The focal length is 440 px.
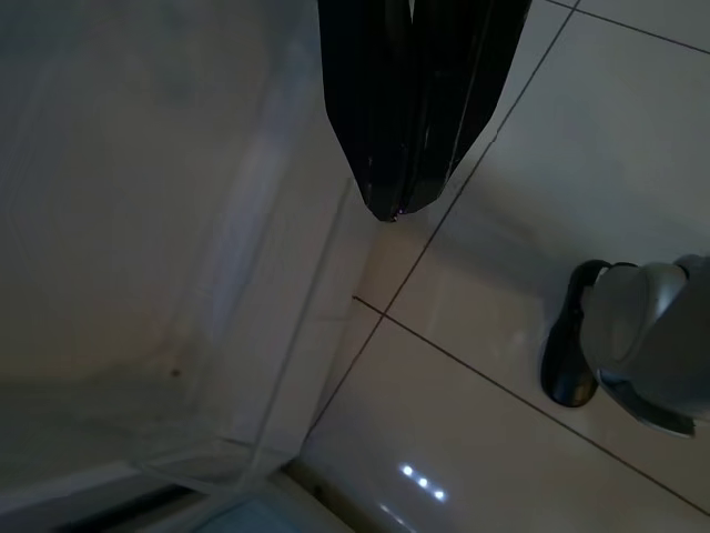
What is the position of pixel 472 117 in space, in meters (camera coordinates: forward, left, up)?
(0.074, -0.019, 0.026)

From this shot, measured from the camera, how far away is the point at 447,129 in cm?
7.4

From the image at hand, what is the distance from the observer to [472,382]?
0.58 metres

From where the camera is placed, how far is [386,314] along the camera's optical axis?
0.63m

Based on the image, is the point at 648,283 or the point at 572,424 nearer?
the point at 648,283

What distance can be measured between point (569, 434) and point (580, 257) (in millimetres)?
231

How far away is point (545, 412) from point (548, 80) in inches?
18.30

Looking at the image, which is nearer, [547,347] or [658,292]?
[658,292]

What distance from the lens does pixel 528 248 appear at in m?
0.61

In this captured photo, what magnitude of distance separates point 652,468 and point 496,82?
2.036 feet

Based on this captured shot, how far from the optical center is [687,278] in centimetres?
26.8

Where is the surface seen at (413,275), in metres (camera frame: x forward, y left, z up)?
(0.629, -0.079, -0.004)

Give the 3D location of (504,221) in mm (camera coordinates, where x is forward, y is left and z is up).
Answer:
(619, -206, 72)

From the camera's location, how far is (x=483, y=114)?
7.5 centimetres

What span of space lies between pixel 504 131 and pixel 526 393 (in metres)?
0.37

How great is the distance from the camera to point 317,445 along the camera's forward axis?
59.9 cm

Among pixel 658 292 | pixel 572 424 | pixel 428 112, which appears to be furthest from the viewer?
pixel 572 424

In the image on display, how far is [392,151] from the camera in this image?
7.7cm

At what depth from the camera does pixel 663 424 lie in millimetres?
280

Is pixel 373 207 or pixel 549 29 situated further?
pixel 549 29

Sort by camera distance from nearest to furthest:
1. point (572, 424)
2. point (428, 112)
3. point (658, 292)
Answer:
point (428, 112), point (658, 292), point (572, 424)

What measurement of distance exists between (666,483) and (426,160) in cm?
62.4

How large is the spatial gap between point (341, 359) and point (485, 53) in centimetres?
57.5
